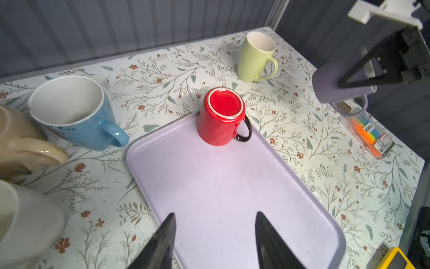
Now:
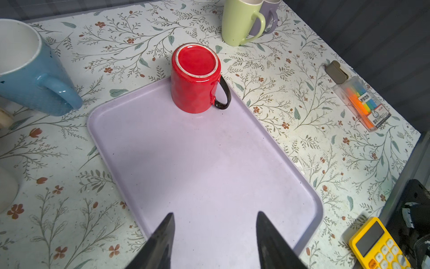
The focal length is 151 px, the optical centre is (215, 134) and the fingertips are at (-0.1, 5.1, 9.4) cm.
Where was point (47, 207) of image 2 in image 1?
[90, 240]
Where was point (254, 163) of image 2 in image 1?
[275, 193]
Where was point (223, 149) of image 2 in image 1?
[246, 180]
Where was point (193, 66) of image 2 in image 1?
[223, 108]
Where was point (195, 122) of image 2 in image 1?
[219, 154]
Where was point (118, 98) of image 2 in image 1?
[152, 133]
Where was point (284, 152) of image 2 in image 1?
[302, 182]
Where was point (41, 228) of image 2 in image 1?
[86, 262]
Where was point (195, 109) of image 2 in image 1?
[219, 142]
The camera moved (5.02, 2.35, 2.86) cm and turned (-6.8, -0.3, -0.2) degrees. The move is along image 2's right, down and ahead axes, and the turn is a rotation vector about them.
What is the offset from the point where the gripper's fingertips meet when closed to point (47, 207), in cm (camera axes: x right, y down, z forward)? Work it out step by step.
Same point in image 1: (90, 240)
Lens distortion: small
Without the rotation = (90, 240) rotated by (6.8, 0.3, 0.2) degrees = (100, 214)
Parallax in x = 100 − 47 = 53 px
Pixels from centre = 100 − 215 = -115 px
Depth = (focal length × move right − pixels from centre × move ahead) ÷ parallax = (151 × 5.02 − (-115) × 2.86) ÷ 53 = (758.02 − (-328.9)) ÷ 53 = 1086.92 ÷ 53 = 20.5 cm
Right of the camera ≈ -22.9 cm
Down from the camera ≈ 9.3 cm
Offset = (right, down, depth) − fingertips = (-22.9, 9.3, 20.5) − (-0.1, 5.1, 9.4) = (-22.8, 4.2, 11.1) cm
Between the fingers? no
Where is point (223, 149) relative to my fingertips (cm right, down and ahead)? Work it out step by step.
Same point in image 1: (246, 180)
Lens distortion: small
Without the rotation = (246, 180) rotated by (6.8, 0.3, 0.2) degrees = (246, 161)
Parallax in x = 246 − 223 = 23 px
Pixels from centre = 246 − 215 = 31 px
Depth = (focal length × move right − pixels from centre × move ahead) ÷ parallax = (151 × 5.02 − 31 × 2.86) ÷ 23 = (758.02 − 88.66) ÷ 23 = 669.36 ÷ 23 = 29.1 cm
Right of the camera = (x − centre x) × depth ÷ focal length = (223 − 215) × 29.1 ÷ 151 = 1.5 cm
Down from the camera = (y − centre y) × depth ÷ focal length = (149 − 134) × 29.1 ÷ 151 = 2.9 cm
Offset = (right, down, depth) − fingertips = (1.5, 2.9, 29.1) − (-0.1, 5.1, 9.4) = (1.6, -2.2, 19.7) cm
Between the fingers? no
